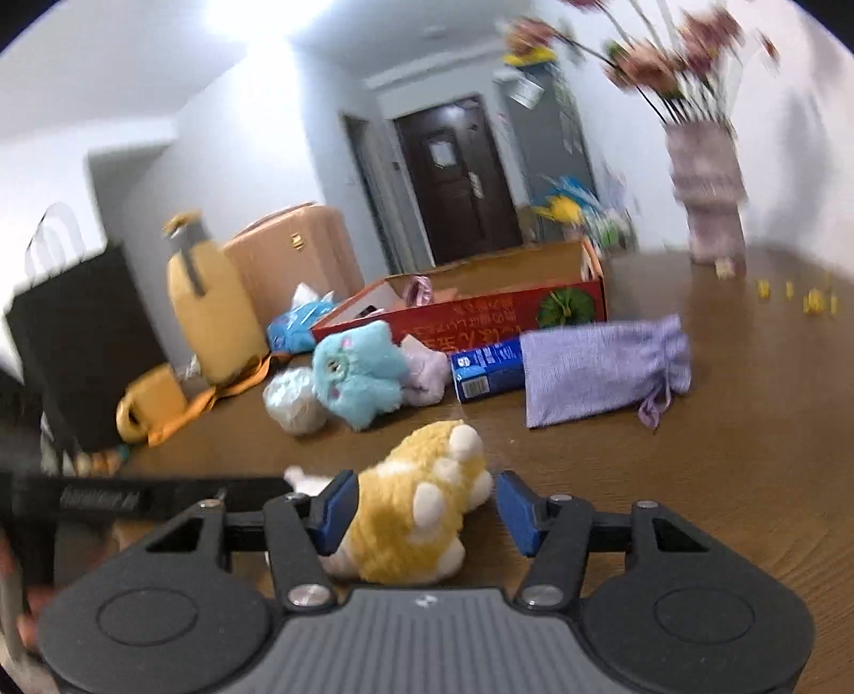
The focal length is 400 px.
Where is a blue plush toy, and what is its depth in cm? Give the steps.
Position in the image: (360, 369)
Opposite edges: (317, 397), (402, 353)
Apparent size = sqrt((402 - 317)^2 + (397 - 353)^2) = 96 px
Physical size: about 8.4 cm
Distance = focal length * physical size / apparent size = 400 * 8.4 / 96 = 35.0 cm
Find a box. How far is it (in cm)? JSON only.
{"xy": [490, 369], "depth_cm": 32.9}
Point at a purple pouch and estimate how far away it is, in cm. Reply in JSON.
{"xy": [588, 369], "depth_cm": 27.1}
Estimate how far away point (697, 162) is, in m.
0.426
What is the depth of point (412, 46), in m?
3.007
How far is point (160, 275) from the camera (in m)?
3.316
